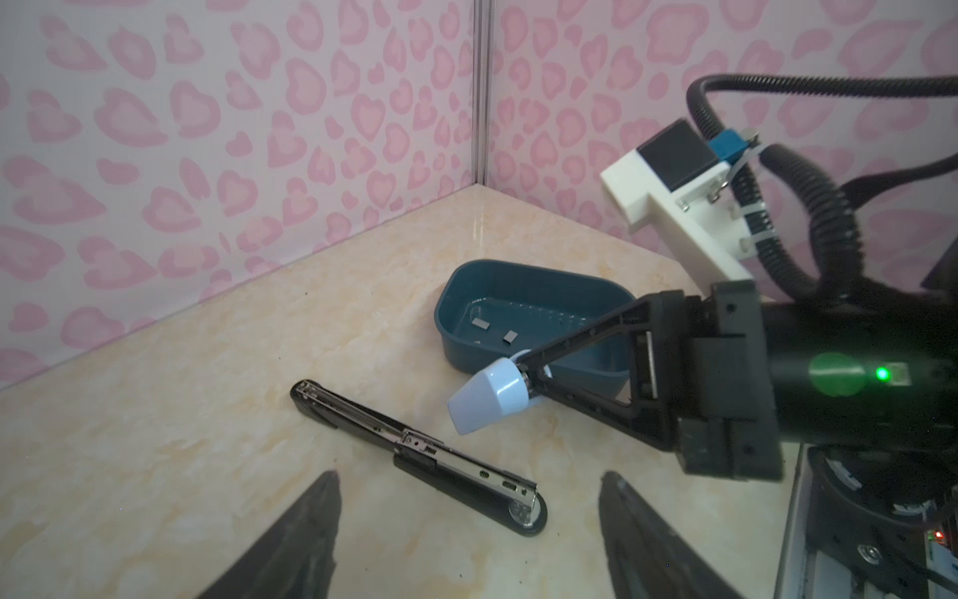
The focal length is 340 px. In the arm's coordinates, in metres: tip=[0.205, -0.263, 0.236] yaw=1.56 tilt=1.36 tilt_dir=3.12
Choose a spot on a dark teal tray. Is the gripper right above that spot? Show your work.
Dark teal tray: at (537, 302)
Spot straight below the gripper: below the image
Gap right in the image ≈ 0.115 m
Gap up in the image ≈ 0.345 m
Image right, in the arm's axes = (cos(yaw), sin(yaw)) = (cos(1.56), sin(1.56)) = (0.011, 1.000)
Image up, in the arm's axes = (-sin(yaw), cos(yaw)) = (-1.000, 0.011)
Move = gap right × image right + gap up × image up = 0.115 × (0.011, 1.000) + 0.345 × (-1.000, 0.011) = (-0.344, 0.119) m
Target = tip + move = (0.205, -0.263) + (-0.344, 0.119) = (-0.139, -0.144) m
Distance to move = √((-0.344)² + 0.119²) = 0.364 m
Lined up (within 0.02 m)? 0.364 ≥ 0.02, so no
